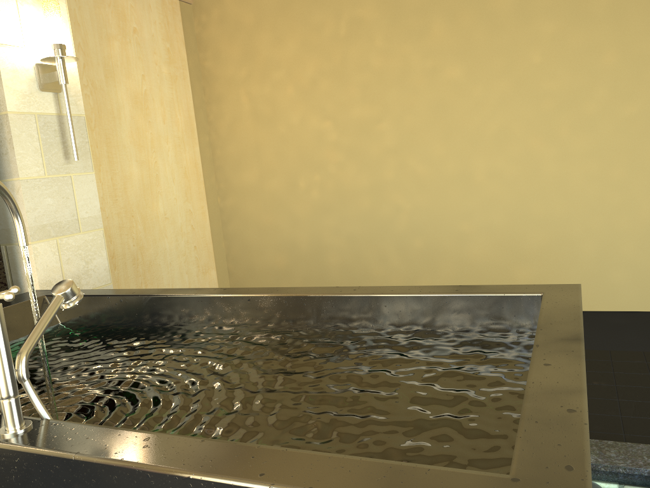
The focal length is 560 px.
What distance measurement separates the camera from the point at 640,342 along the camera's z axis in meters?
3.07

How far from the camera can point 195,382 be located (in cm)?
143

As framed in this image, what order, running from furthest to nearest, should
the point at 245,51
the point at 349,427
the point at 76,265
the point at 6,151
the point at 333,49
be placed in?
the point at 245,51 → the point at 333,49 → the point at 76,265 → the point at 6,151 → the point at 349,427

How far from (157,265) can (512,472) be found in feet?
11.7

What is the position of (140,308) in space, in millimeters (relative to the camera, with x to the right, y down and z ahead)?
(-676, 268, 2064)

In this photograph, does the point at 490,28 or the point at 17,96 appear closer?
the point at 17,96

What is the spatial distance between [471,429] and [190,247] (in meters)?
3.54

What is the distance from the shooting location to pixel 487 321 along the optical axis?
5.12 ft

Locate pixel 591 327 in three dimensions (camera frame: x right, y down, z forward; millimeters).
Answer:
(1599, 553, 3379)

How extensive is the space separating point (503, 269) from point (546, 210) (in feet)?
1.60

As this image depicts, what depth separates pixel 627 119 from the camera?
343 cm

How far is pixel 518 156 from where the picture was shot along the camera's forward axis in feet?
12.2

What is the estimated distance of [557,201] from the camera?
3660mm

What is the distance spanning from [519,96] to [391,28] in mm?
996

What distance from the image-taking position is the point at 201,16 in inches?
177

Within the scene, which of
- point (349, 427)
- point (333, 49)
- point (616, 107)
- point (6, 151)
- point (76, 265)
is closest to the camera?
point (349, 427)

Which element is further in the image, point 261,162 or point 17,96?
point 261,162

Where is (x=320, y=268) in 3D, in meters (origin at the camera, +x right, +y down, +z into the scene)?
(-0.04, 0.26, 4.43)

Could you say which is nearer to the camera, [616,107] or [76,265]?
[76,265]

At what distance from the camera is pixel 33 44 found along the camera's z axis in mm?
2759

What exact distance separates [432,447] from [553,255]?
9.97 ft

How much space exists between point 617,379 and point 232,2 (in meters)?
3.67

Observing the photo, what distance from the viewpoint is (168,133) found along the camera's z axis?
4.15 metres
